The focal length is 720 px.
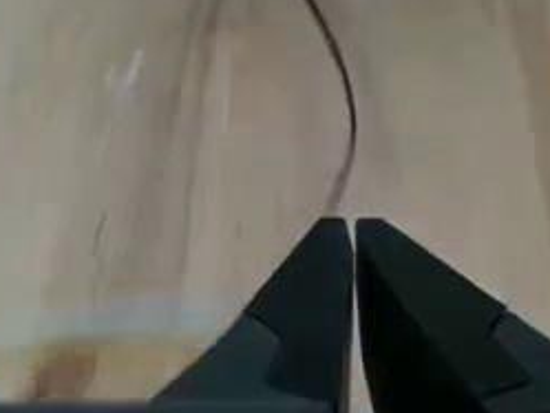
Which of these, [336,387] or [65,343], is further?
[65,343]

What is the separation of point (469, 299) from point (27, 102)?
0.18m

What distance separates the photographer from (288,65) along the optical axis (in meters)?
0.23

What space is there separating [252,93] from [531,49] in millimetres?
91

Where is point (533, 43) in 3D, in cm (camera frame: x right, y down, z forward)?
(8.4, -5.3, 22.8)

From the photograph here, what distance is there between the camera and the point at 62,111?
0.720 feet

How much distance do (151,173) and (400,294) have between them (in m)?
0.14

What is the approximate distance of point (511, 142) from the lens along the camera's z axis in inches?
8.22

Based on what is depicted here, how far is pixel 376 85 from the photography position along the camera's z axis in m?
0.22

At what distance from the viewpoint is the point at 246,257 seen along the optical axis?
0.19m

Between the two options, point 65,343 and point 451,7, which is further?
point 451,7

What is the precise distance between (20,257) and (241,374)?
0.15m

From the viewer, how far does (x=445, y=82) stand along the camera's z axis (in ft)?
0.72

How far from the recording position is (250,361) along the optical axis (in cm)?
6.7

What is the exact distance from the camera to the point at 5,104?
0.22m

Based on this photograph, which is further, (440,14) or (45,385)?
(440,14)

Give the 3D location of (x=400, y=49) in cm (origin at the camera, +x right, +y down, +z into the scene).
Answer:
(4.1, -5.1, 22.8)

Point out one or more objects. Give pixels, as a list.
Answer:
- thin dark strand (352, 115)
